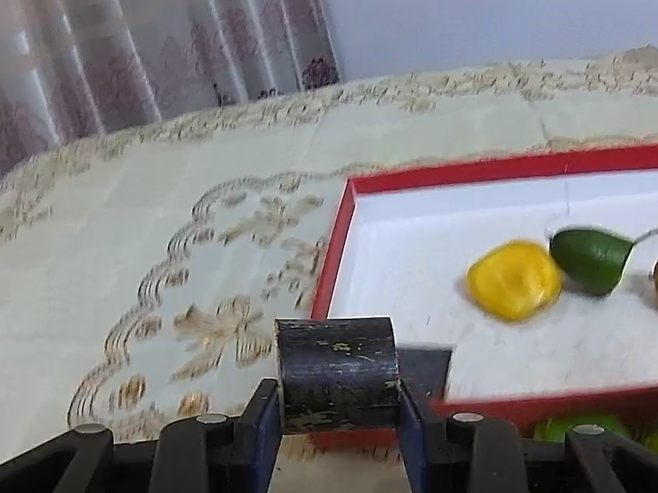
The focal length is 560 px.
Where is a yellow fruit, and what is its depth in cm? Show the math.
Pixel: (514, 279)
Edge pixels: (474, 301), (554, 261)
Size in pixels = sqrt((554 - 474)**2 + (301 - 261)**2) = 89 px
Actual size ~ 4.4 cm
Depth = focal length * actual size / size in pixels = 560 * 4.4 / 89 = 27.7 cm
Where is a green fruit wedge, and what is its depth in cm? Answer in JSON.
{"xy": [592, 256], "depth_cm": 25.0}
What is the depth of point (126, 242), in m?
0.432
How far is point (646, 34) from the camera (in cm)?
102.1
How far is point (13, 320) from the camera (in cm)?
37.1
